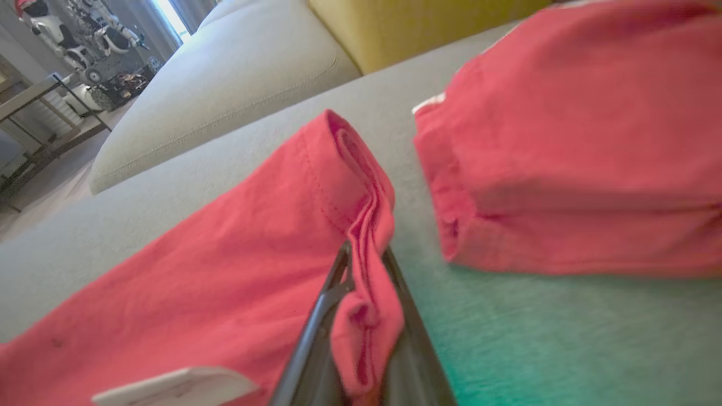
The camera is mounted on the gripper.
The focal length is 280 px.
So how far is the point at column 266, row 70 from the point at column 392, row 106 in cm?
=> 37.6 cm
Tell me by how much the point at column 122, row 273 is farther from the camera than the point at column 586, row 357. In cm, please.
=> 6.6 cm
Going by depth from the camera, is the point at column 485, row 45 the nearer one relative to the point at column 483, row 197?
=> no
